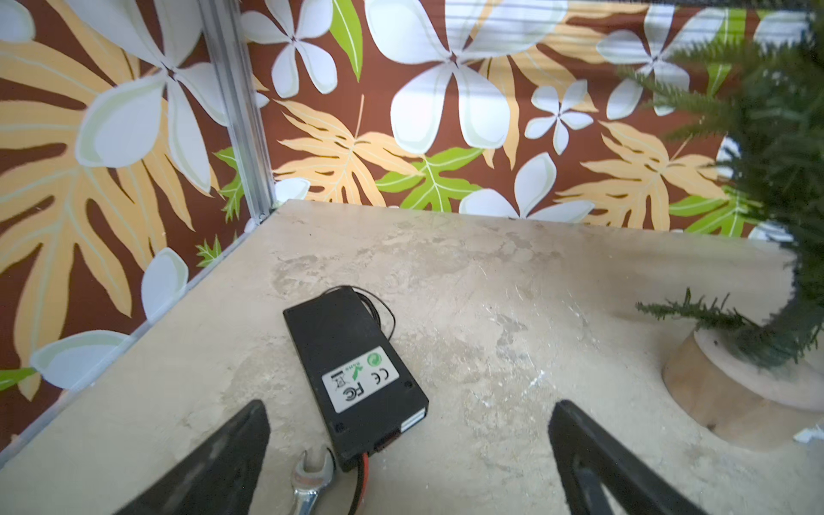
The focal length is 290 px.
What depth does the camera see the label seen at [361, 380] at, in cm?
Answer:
21.4 centimeters
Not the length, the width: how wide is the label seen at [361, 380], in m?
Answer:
0.028 meters
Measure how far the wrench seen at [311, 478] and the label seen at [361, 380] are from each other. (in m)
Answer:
0.060 meters
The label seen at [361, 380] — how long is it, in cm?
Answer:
4.9 centimeters
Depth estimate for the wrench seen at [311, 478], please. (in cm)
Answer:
17.8 centimeters
